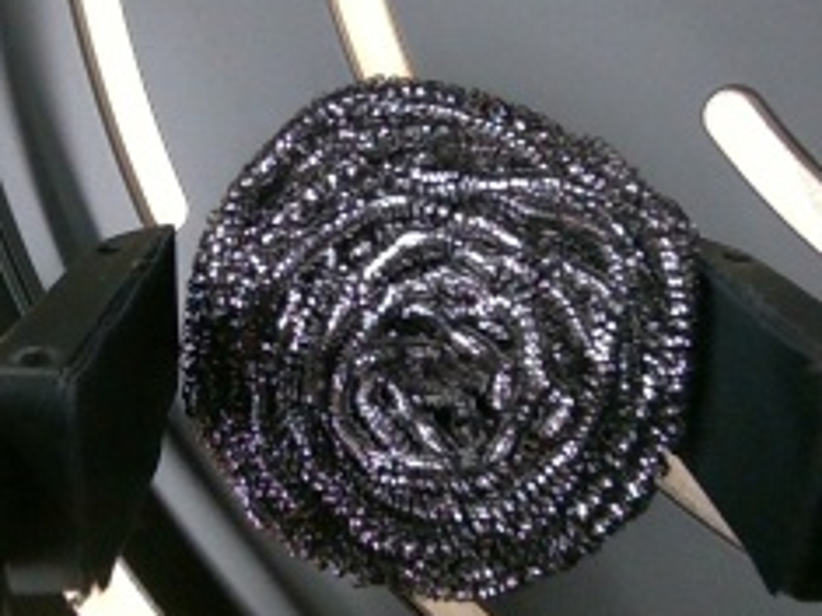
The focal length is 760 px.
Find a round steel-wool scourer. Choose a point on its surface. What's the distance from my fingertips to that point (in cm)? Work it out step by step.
Where the fingertips would meet: at (394, 264), depth ≈ 11.2 cm
Round steel-wool scourer: at (442, 299), depth ≈ 6.7 cm
Forward = object depth - fingertip depth = 6.7 - 11.2 = -4.5 cm
Right of the fingertips ≈ 0.1 cm
Down from the fingertips ≈ 0.0 cm
Straight-line distance = √(forward² + right² + down²) = √((-4.5)² + 0.1² + 0.0²) = 4.5 cm
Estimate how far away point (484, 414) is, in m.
0.067
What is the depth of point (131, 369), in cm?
7.4
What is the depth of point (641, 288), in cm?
6.9
